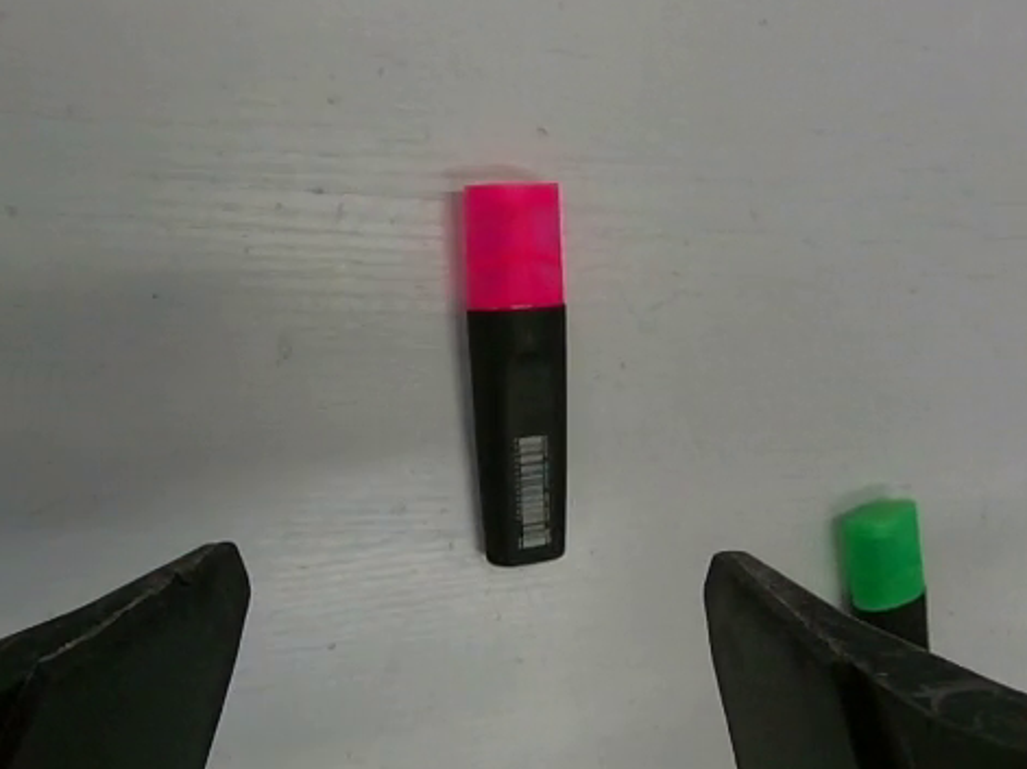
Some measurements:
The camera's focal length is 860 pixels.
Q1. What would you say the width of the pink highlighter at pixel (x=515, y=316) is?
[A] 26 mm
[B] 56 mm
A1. A

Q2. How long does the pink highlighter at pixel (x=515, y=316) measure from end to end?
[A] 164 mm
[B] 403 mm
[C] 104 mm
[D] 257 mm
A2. C

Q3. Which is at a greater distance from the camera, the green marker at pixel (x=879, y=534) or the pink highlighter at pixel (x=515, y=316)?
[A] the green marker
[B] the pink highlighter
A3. A

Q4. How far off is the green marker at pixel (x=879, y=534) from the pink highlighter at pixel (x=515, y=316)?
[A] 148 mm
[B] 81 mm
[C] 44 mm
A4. A

